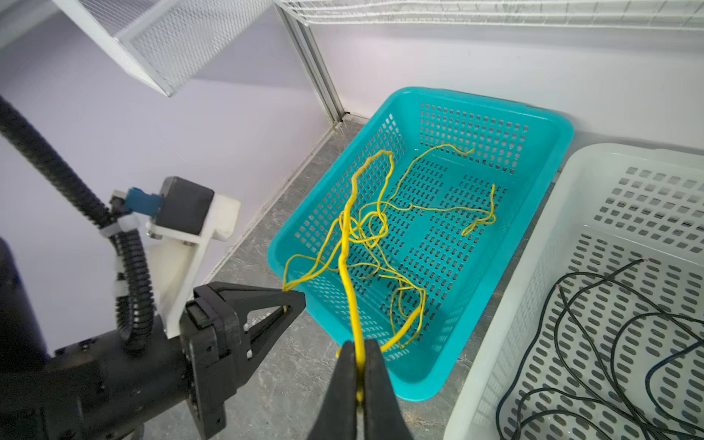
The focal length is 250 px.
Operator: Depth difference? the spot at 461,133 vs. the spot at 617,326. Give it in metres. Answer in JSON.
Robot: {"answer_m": 0.129}
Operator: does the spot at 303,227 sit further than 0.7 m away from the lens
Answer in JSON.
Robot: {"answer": false}
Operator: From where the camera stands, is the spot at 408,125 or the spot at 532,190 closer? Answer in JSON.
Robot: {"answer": "spot at 532,190"}
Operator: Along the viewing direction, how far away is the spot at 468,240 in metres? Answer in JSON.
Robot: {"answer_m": 0.365}
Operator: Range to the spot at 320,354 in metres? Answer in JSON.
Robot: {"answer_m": 0.371}
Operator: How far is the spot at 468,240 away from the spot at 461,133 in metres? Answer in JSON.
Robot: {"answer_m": 0.160}
